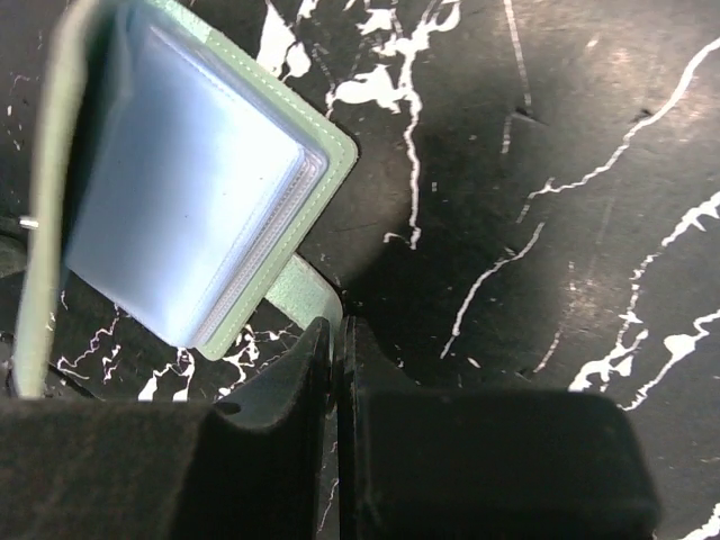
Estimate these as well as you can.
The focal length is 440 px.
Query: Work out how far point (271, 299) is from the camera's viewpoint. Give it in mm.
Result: That's 160 millimeters.
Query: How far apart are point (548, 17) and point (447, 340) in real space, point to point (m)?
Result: It's about 0.093 meters.
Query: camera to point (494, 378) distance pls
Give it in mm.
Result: Close to 144 millimeters.
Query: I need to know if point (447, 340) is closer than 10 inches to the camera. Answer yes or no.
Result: yes
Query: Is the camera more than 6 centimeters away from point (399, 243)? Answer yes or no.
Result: yes
